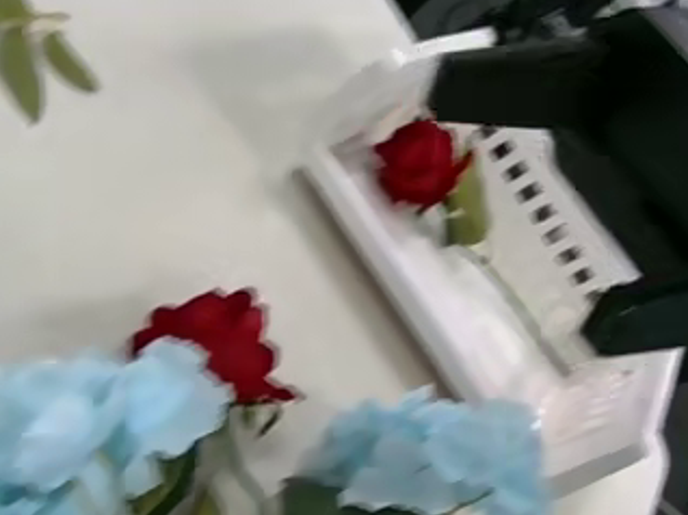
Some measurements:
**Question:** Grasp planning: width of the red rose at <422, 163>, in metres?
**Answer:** about 0.070 m

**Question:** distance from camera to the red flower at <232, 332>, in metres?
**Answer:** about 0.455 m

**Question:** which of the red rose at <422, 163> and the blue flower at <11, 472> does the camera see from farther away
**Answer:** the red rose

